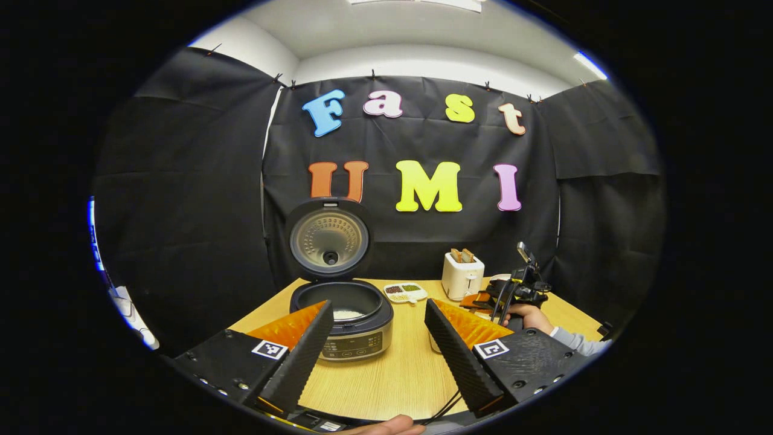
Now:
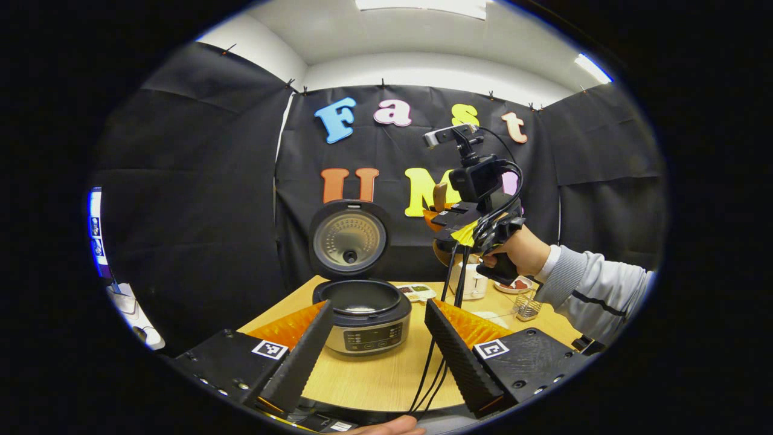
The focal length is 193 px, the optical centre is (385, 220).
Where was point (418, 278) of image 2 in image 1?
[411, 275]
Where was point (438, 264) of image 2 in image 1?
[432, 261]
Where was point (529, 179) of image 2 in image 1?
[527, 172]
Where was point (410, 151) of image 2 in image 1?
[401, 143]
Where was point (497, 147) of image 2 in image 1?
[493, 139]
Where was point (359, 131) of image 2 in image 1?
[347, 123]
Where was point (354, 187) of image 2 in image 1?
[342, 181]
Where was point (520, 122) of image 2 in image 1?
[518, 113]
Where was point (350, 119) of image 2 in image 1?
[339, 112]
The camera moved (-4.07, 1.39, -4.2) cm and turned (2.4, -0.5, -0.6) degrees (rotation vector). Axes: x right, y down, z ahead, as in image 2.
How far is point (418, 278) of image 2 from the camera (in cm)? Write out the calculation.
In image 1: (411, 275)
Lens distortion: too large to triangulate
Depth ≈ 94.2 cm
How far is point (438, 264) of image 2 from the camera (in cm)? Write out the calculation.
In image 1: (432, 261)
Lens distortion: too large to triangulate
Depth ≈ 93.5 cm
